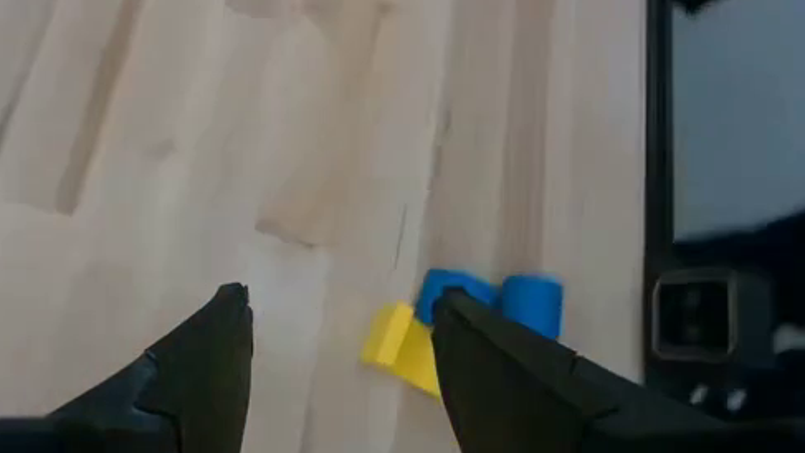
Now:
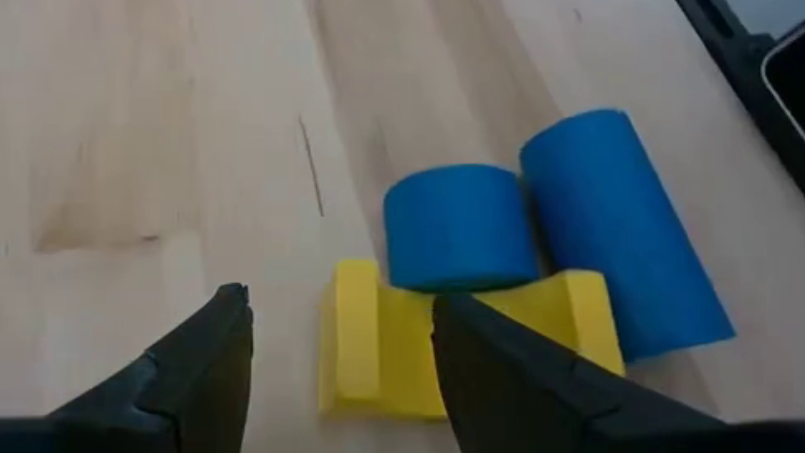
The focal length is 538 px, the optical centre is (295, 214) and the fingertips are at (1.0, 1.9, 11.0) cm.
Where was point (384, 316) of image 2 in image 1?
[404, 333]
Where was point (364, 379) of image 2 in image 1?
[388, 355]
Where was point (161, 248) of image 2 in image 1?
[313, 255]
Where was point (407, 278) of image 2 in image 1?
[421, 320]
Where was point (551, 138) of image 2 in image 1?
[520, 285]
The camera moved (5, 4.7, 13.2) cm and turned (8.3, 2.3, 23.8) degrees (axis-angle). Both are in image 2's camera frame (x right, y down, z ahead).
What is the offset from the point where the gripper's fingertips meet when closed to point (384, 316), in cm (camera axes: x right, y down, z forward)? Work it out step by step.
In image 1: (404, 333)
Lens distortion: small
With the camera's turn undone = (404, 333) rotated by (-8.3, -2.3, -23.8) degrees = (442, 362)
Parallax in x = 442 - 384 = 58 px
Pixels from centre = 442 - 295 = 147 px
Depth = (focal length × move right - pixels from centre × move ahead) / parallax = (538 × 5 - 147 × 13.2) / 58 = (2690 - 1940.4) / 58 = 749.6 / 58 = 12.9 cm
Right of the camera = (x - centre x) × depth / focal length = (384 - 295) × 12.9 / 538 = 2.1 cm
Down from the camera = (y - centre y) × depth / focal length = (316 - 214) × 12.9 / 538 = 2.4 cm
Offset = (right, down, depth) - fingertips = (2.1, 2.4, 12.9) - (1.0, 1.9, 11.0) = (1.1, 0.5, 1.9) cm
Would closing now pinch that exact spot? no
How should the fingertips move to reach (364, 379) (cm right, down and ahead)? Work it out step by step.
In image 1: (388, 355)
Lens distortion: small
With the camera's turn undone = (388, 355) rotated by (-8.3, -2.3, -23.8) degrees = (437, 390)
Parallax in x = 437 - 364 = 73 px
Pixels from centre = 437 - 295 = 142 px
Depth = (focal length × move right - pixels from centre × move ahead) / parallax = (538 × 5 - 142 × 13.2) / 73 = (2690 - 1874.4) / 73 = 815.6 / 73 = 11.2 cm
Right of the camera = (x - centre x) × depth / focal length = (364 - 295) × 11.2 / 538 = 1.4 cm
Down from the camera = (y - centre y) × depth / focal length = (379 - 214) × 11.2 / 538 = 3.4 cm
Offset = (right, down, depth) - fingertips = (1.4, 3.4, 11.2) - (1.0, 1.9, 11.0) = (0.4, 1.5, 0.2) cm
Would closing now pinch that exact spot? maybe
